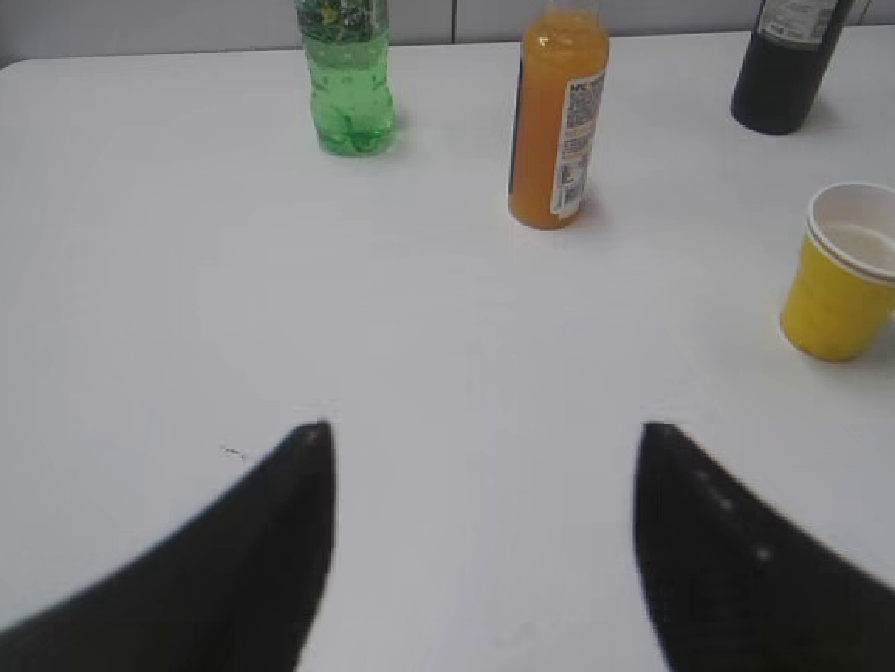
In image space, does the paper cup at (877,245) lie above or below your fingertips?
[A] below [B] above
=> B
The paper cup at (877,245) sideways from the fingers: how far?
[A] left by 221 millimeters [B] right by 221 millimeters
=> B
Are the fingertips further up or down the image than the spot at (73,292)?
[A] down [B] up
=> A
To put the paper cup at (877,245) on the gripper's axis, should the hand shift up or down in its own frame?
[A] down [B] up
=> A
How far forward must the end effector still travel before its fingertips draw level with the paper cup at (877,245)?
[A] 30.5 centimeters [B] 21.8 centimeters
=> A
